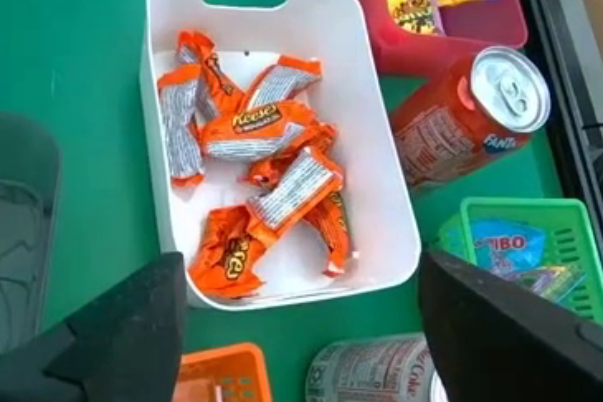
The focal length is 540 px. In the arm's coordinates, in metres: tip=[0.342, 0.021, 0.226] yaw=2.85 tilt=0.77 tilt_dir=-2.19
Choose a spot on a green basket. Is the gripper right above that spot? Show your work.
Green basket: pixel (555, 217)
Where the gripper would land: (153, 354)
Error right in the image ≈ 0.283 m
Error up in the image ≈ 0.100 m
Image right, in the arm's axes = (cos(yaw), sin(yaw)) = (cos(2.85), sin(2.85)) = (-0.958, 0.287)
Image up, in the arm's axes = (-sin(yaw), cos(yaw)) = (-0.287, -0.958)
Move = error right · image right + error up · image up = 0.283 · (-0.958, 0.287) + 0.100 · (-0.287, -0.958) = (-0.300, -0.015) m
Target = tip + move = (0.342, 0.021) + (-0.300, -0.015) = (0.042, 0.006) m
Distance to move = √((-0.300)² + (-0.015)²) = 0.300 m
Lined up (within 0.02 m)? 0.300 ≥ 0.02, so no
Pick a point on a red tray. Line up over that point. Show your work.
Red tray: pixel (483, 22)
Where the gripper would land: (153, 354)
Error right in the image ≈ 0.248 m
Error up in the image ≈ 0.265 m
Image right, in the arm's axes = (cos(yaw), sin(yaw)) = (cos(2.85), sin(2.85)) = (-0.958, 0.287)
Image up, in the arm's axes = (-sin(yaw), cos(yaw)) = (-0.287, -0.958)
Move = error right · image right + error up · image up = 0.248 · (-0.958, 0.287) + 0.265 · (-0.287, -0.958) = (-0.314, -0.183) m
Target = tip + move = (0.342, 0.021) + (-0.314, -0.183) = (0.028, -0.162) m
Distance to move = √((-0.314)² + (-0.183)²) = 0.363 m
Lined up before moving (within 0.02 m)? 0.363 ≥ 0.02, so no
